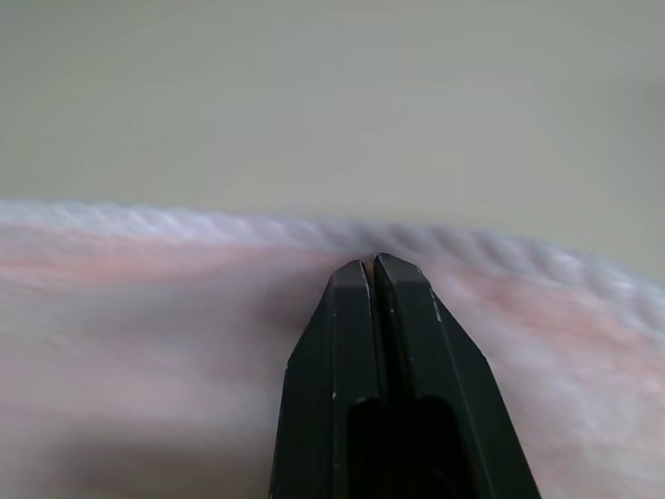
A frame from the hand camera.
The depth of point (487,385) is 6 cm.
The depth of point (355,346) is 6 cm.
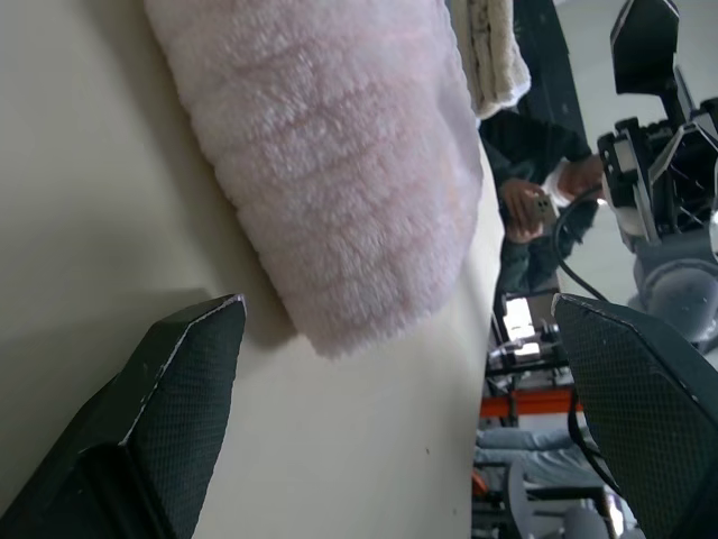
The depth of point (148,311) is 8 cm.
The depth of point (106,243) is 8 cm.
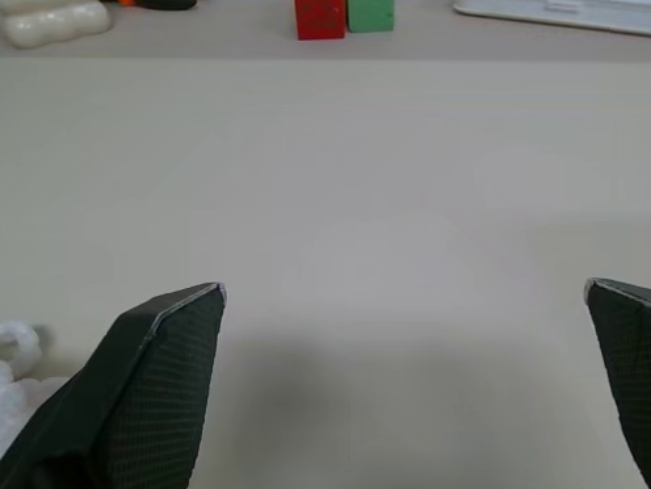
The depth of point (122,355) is 7 cm.
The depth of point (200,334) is 9 cm.
